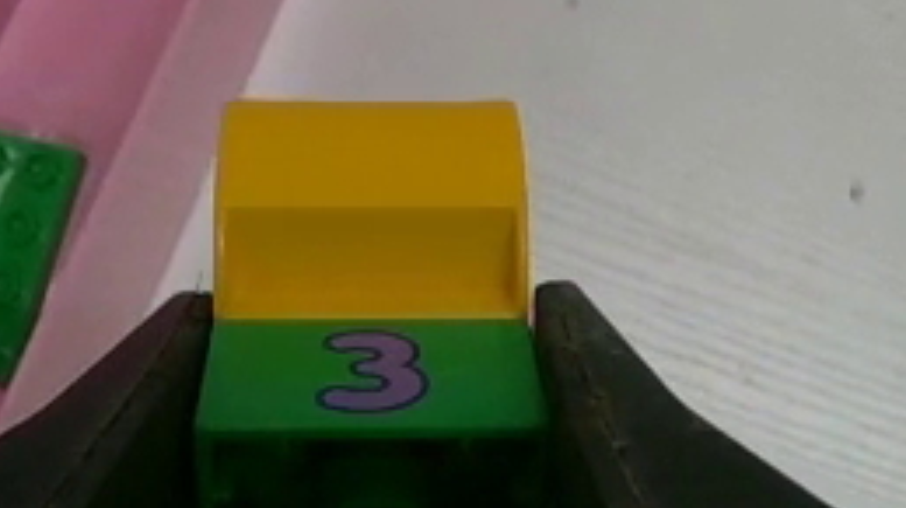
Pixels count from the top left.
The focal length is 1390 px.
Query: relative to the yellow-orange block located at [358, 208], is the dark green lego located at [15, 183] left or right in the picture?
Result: Left
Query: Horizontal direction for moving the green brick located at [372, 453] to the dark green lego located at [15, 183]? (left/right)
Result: Left
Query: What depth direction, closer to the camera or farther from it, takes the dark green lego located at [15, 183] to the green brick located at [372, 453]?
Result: Closer
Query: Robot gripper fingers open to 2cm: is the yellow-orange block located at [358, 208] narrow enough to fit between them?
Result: No
